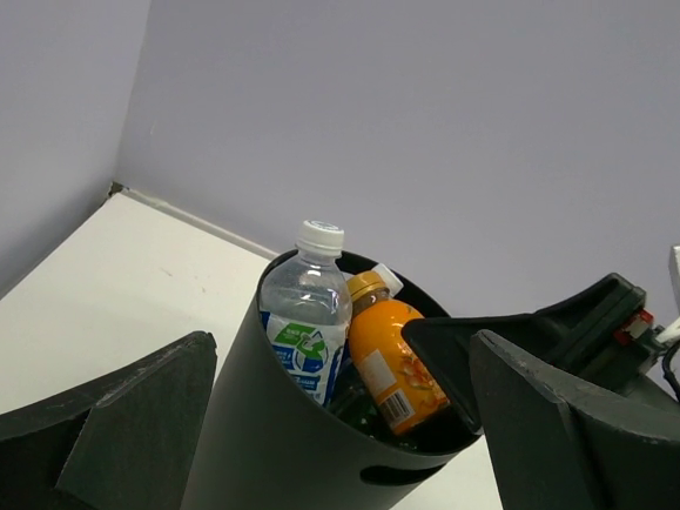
I need the distance between the fingertips and the bin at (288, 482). Reply in plain English.
roughly 7 inches

So if I just push forward from here, do I pass within 2 inches of the bottle at (305, 304)? (yes/no)
no

How far is the white cap at (318, 237) from the end of the gripper fingers? Reply in plain English.
The fingertips are 6 inches from the white cap at (318, 237).

